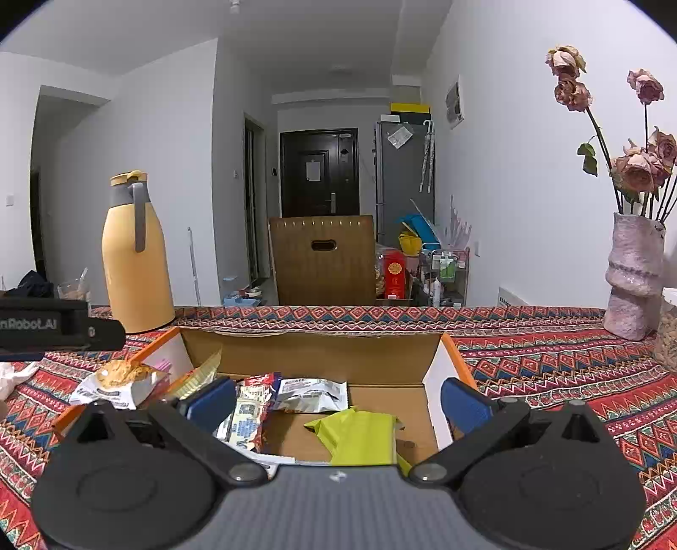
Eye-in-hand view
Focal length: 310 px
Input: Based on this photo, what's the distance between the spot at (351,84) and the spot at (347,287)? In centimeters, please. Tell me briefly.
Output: The real-world distance between the spot at (351,84) and the spot at (347,287) is approximately 382.5 centimeters.
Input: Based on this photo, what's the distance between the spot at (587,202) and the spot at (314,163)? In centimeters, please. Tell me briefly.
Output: The real-world distance between the spot at (587,202) and the spot at (314,163) is approximately 430.9 centimeters.
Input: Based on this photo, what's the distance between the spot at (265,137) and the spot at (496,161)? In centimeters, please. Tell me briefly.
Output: The real-world distance between the spot at (265,137) and the spot at (496,161) is approximately 337.7 centimeters.
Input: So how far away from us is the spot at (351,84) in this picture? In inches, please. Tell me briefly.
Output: Looking through the camera, the spot at (351,84) is about 140.4 inches away.
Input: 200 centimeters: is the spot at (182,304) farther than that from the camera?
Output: yes
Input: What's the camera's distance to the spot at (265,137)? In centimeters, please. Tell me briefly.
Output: From the lens, the spot at (265,137) is about 375.0 centimeters away.
